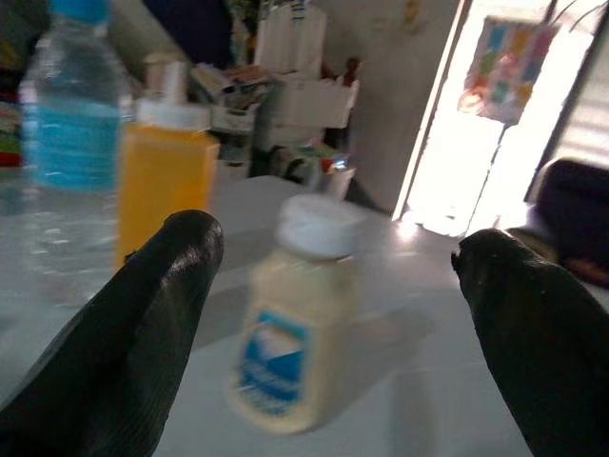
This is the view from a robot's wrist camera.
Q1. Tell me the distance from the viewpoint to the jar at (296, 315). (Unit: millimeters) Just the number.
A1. 193

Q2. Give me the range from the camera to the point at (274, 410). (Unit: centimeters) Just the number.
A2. 21.5

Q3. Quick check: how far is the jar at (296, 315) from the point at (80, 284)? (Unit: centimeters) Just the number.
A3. 18.2

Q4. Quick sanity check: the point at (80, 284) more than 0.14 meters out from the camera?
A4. Yes

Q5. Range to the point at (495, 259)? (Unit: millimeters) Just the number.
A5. 87

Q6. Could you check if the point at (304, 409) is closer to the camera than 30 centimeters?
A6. Yes

